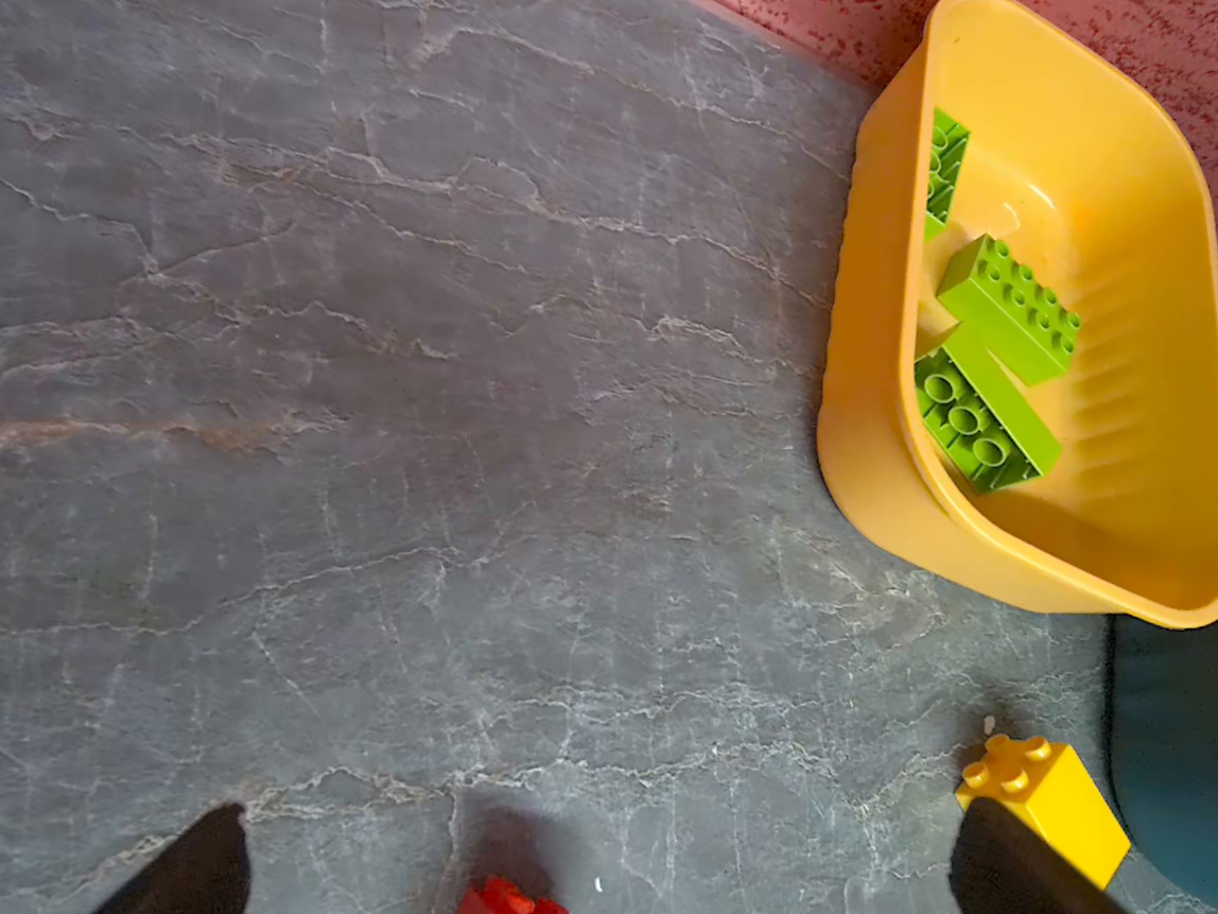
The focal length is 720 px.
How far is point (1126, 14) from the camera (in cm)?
34.7
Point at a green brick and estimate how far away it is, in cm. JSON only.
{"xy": [988, 291], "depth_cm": 32.6}
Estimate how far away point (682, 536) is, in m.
0.262
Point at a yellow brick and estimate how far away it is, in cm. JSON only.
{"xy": [1030, 777], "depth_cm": 25.3}
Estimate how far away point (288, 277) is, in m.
0.238
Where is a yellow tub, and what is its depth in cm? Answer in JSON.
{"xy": [1123, 534], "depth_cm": 31.5}
